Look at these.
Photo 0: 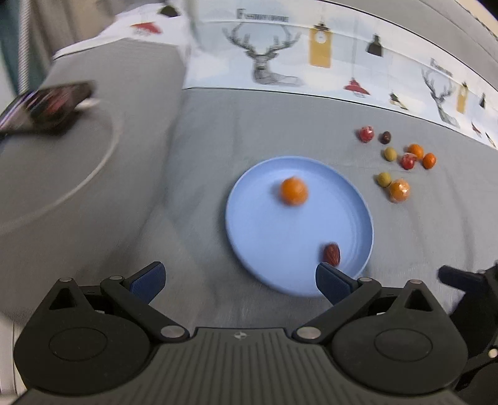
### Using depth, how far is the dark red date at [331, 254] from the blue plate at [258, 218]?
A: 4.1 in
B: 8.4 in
A

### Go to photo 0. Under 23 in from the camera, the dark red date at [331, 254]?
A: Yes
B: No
A

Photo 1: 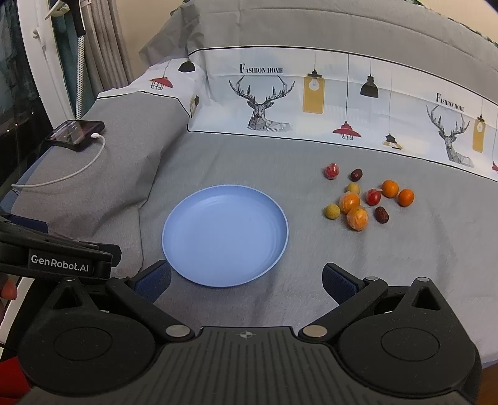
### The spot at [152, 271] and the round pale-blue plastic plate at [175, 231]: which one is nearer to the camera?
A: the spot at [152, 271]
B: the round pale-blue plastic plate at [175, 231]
A

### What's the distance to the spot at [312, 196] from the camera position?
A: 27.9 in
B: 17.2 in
B

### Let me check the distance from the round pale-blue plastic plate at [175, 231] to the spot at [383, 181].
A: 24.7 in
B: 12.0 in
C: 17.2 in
C

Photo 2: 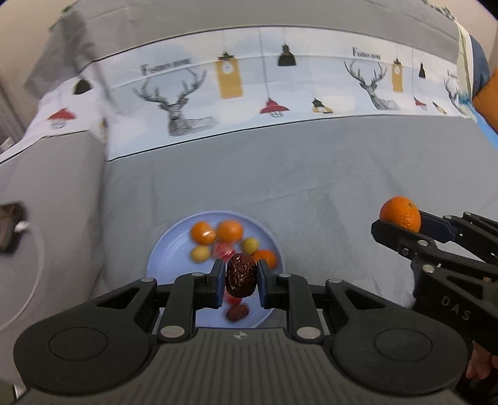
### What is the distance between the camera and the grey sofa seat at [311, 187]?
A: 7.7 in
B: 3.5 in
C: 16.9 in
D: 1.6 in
C

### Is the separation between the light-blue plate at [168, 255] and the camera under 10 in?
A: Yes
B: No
B

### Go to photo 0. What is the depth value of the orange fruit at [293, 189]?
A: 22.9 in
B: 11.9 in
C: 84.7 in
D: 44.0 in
B

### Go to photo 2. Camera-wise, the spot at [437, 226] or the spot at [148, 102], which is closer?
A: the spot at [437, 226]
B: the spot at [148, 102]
A

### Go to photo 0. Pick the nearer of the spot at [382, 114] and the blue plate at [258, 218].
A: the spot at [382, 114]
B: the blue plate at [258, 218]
B

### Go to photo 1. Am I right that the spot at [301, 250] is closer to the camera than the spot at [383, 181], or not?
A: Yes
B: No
A

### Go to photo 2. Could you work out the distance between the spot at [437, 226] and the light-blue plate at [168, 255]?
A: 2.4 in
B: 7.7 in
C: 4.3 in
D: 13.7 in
D

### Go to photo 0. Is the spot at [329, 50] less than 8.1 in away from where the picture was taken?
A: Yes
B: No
B

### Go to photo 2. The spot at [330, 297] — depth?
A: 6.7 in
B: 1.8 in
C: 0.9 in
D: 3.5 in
D

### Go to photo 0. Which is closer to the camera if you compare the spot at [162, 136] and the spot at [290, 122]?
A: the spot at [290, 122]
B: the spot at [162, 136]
B

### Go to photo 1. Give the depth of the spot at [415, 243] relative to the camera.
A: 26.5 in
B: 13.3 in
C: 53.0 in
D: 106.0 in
B

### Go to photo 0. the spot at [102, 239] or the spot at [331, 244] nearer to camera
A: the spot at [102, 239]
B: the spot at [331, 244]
A

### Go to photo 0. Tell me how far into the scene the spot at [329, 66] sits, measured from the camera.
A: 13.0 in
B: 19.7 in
B

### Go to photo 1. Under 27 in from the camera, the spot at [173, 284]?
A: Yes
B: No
A

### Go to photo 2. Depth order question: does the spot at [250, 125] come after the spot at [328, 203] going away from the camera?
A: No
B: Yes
B

